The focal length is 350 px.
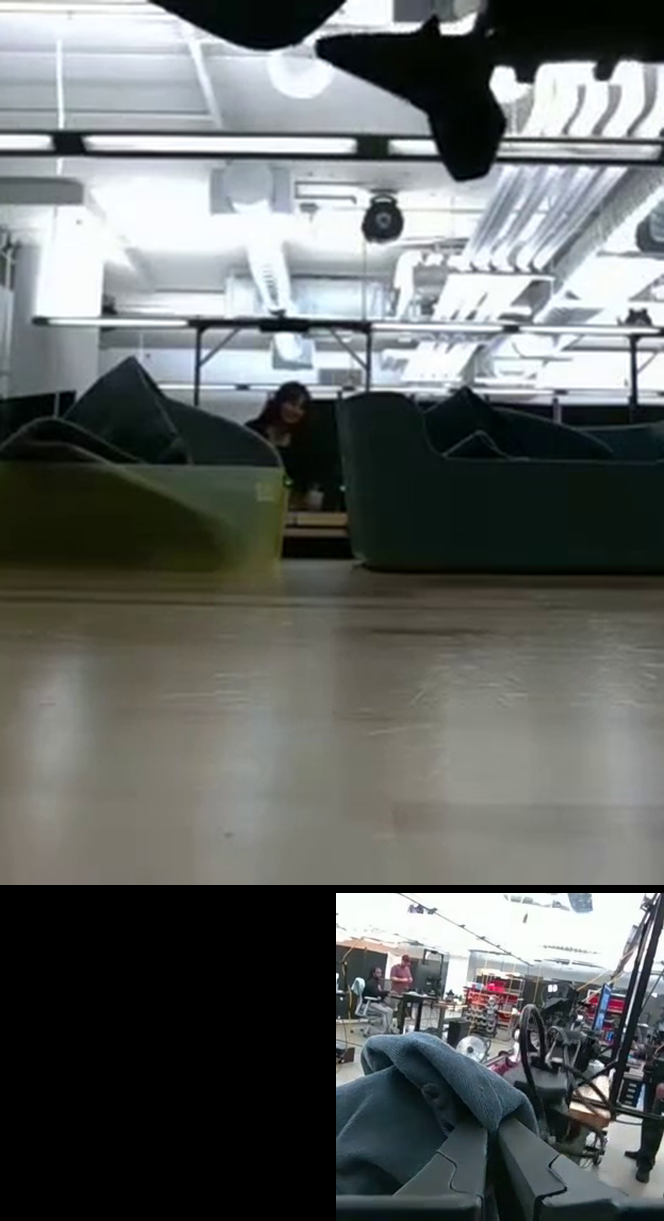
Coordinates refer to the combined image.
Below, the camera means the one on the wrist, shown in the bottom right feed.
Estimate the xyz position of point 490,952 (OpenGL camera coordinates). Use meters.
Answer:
(-0.154, 1.581, -5.339)

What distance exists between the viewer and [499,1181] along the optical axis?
87 mm

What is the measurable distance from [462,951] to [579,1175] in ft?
18.269

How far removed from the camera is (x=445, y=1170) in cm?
6.5

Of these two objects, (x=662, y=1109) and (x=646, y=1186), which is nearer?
(x=662, y=1109)

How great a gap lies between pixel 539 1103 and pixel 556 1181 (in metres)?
0.282

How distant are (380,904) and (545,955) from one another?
8.344 feet

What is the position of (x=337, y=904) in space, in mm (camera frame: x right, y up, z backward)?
(-2370, 2219, -4847)

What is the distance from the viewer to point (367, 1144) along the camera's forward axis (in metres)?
0.104

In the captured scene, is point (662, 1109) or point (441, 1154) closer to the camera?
point (441, 1154)

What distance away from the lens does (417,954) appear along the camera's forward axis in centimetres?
528.7

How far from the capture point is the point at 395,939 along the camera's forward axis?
17.143 ft

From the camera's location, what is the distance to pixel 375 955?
5043 mm

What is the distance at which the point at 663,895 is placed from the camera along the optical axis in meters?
1.604

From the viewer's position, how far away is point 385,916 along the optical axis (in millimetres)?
5032

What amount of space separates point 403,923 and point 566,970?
2.552 m

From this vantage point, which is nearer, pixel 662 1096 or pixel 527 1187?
pixel 527 1187
